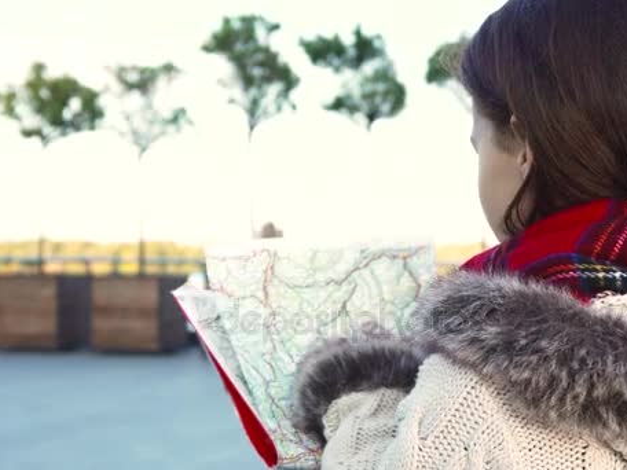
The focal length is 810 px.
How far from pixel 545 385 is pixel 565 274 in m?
0.11

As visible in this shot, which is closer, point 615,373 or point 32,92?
point 615,373

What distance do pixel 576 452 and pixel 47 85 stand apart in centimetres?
1078

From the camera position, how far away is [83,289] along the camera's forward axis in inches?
339

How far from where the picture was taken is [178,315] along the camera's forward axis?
8.15m

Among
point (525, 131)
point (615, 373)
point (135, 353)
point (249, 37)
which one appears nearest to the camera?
point (615, 373)

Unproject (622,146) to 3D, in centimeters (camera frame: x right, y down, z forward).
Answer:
(30, -9, 77)

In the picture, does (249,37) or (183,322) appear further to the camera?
(249,37)

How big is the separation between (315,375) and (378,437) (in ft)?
0.48

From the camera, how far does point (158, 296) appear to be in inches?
310

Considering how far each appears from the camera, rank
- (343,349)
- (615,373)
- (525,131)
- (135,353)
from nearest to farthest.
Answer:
(615,373)
(525,131)
(343,349)
(135,353)

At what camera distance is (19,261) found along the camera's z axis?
10.00m

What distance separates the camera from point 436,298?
2.59ft

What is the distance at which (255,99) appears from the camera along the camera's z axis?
391 inches

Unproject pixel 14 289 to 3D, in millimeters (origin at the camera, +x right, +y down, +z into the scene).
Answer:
(-3022, 550, 8306)

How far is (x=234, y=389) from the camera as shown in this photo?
1.06 metres

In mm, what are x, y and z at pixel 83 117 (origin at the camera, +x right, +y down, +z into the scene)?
(-2970, -1518, 10564)

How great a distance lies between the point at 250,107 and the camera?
993cm

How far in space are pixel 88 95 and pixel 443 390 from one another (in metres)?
10.4

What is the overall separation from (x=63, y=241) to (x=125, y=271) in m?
0.96

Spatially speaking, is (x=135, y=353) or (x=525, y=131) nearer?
(x=525, y=131)

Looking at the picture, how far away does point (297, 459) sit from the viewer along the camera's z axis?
1048 millimetres

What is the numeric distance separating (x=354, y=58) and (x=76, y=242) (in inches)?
158
